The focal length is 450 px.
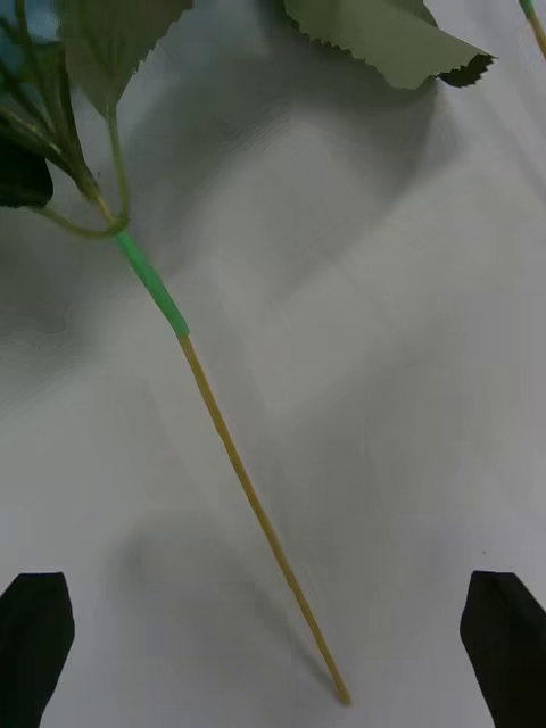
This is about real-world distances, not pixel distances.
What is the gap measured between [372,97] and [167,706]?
0.223 m

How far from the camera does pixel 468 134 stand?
181 millimetres

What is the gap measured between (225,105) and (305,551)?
156mm

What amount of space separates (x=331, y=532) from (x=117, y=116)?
156 millimetres

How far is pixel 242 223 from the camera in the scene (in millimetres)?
151

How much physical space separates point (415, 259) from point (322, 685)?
0.158 meters

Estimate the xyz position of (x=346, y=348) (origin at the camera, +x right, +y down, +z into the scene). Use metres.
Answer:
(0.027, -0.006, 0.161)

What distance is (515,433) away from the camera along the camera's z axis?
183 mm

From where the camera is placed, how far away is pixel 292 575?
0.152m

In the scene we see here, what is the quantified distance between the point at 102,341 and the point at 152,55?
9.5 centimetres

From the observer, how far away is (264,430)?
151mm

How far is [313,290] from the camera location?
0.518 feet

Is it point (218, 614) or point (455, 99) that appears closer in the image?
point (218, 614)

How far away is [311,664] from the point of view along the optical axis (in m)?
0.153

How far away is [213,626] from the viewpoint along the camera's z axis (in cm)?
14.4

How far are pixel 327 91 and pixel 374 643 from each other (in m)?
0.203

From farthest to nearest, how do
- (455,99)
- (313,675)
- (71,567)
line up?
(455,99) → (313,675) → (71,567)

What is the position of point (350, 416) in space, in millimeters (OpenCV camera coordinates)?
(29, 19, 161)

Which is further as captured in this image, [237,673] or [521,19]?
[521,19]

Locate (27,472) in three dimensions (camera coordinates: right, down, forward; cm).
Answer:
(-7.1, 3.2, 12.9)

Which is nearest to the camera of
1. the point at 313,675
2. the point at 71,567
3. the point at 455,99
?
the point at 71,567

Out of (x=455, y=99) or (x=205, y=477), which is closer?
(x=205, y=477)

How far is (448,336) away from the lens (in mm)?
175
